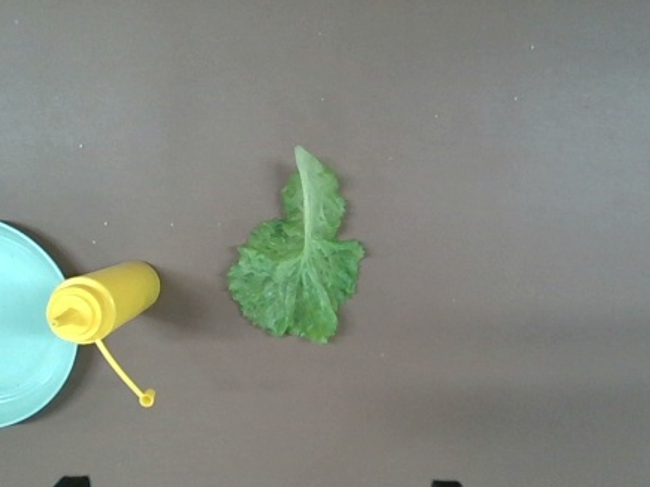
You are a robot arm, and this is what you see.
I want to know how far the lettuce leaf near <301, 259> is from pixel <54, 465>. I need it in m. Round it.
about 0.32 m
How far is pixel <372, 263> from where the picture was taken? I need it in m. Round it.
about 0.54 m
